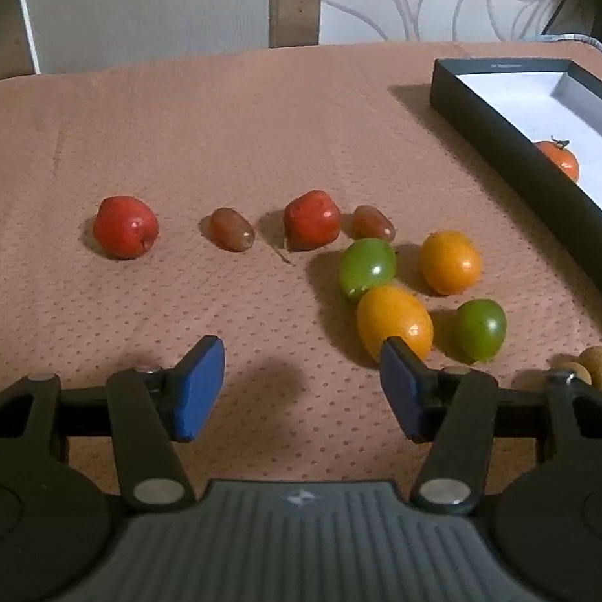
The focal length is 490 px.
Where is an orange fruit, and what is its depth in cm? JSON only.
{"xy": [393, 322], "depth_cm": 19.9}
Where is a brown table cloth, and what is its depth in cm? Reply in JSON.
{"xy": [111, 321], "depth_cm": 22.2}
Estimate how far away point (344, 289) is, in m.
0.227
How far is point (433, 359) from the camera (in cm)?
21.3
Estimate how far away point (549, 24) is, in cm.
65.7
